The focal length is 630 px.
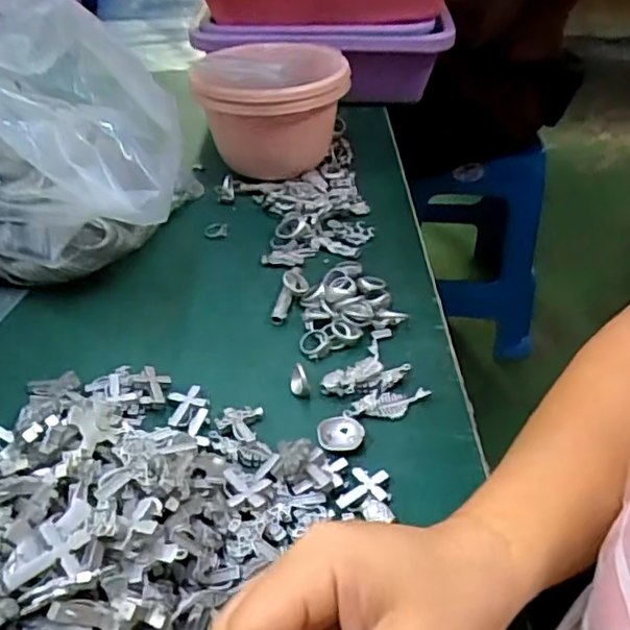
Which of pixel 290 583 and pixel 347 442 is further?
pixel 347 442

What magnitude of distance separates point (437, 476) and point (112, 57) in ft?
1.285

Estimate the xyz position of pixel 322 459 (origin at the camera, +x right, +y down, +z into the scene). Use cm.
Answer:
(0.5, 8.3, 36.1)

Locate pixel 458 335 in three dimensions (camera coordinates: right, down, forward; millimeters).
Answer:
(304, 43, 1327)

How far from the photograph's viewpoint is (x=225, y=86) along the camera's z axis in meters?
0.534

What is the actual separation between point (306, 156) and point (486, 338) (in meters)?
0.851

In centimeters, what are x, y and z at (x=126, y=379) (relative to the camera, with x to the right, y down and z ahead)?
(-12.6, 4.3, 41.9)

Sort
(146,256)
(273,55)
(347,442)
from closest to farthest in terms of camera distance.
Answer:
1. (347,442)
2. (146,256)
3. (273,55)

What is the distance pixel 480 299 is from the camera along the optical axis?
1.326 m

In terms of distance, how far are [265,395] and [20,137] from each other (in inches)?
9.19

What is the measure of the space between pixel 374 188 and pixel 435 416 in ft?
0.932

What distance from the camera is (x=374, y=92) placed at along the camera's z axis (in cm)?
71.9

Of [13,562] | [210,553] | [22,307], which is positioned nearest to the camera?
[13,562]

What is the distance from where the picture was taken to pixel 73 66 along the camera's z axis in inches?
20.08

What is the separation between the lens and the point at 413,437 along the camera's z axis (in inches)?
15.14

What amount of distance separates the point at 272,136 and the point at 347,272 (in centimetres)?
16.3

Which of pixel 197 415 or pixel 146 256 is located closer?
pixel 197 415

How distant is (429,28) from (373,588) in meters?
0.596

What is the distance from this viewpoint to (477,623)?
218 mm

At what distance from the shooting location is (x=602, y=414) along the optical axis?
29.4 centimetres

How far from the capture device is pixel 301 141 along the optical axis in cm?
59.8

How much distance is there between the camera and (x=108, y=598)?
0.252 m

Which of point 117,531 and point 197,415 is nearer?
point 117,531
